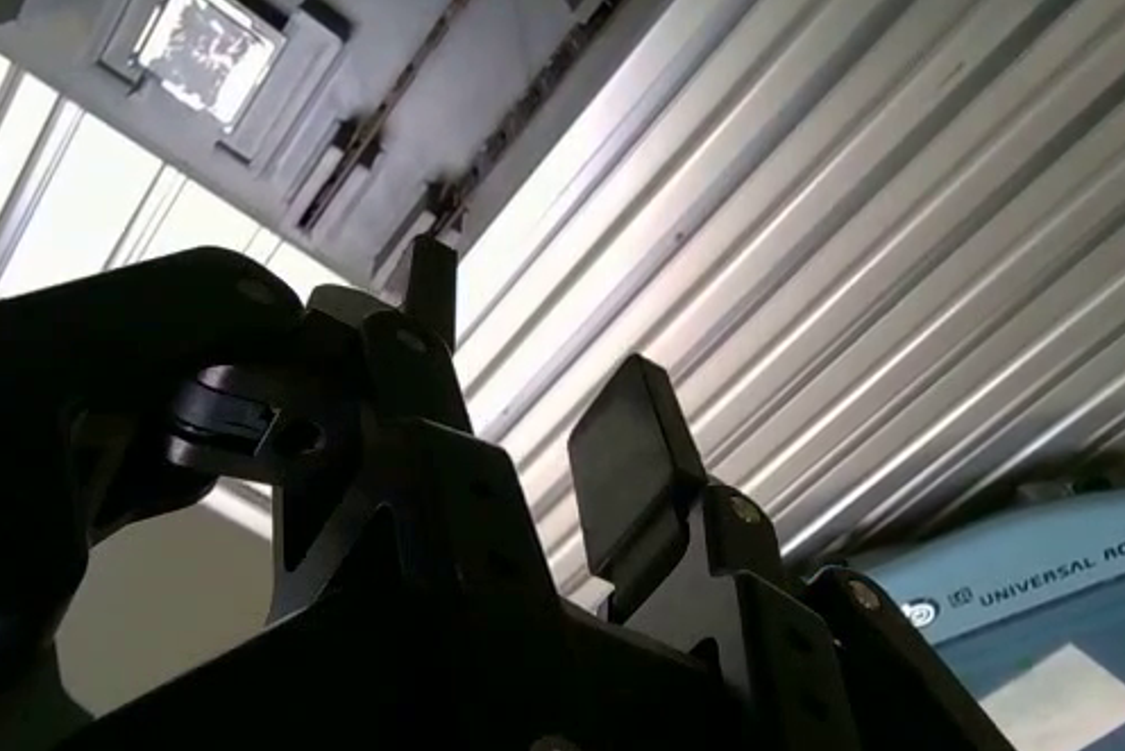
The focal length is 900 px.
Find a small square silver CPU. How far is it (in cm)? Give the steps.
Location: (207, 48)
Edge pixels: (155, 15), (257, 83)
Span in pixels = sqrt((257 - 155)^2 + (83 - 15)^2) = 123 px
Actual span: about 3.6 cm
Depth = focal length * actual span / span in pixels = 900 * 3.6 / 123 = 26.3 cm
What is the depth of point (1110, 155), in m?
0.306
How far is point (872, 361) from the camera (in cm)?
34.9
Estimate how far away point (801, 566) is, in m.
0.402
